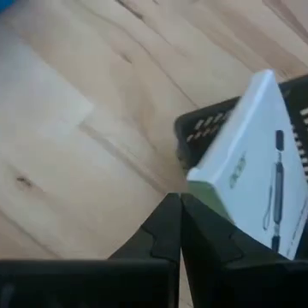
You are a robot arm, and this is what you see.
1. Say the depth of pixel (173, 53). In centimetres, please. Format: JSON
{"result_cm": 23.2}
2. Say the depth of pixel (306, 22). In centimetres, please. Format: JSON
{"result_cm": 27.0}
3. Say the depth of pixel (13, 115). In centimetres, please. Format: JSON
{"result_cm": 19.7}
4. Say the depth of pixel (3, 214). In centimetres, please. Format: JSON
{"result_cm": 18.6}
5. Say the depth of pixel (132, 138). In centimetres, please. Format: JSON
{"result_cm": 21.3}
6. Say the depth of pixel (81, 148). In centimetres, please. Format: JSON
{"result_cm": 20.4}
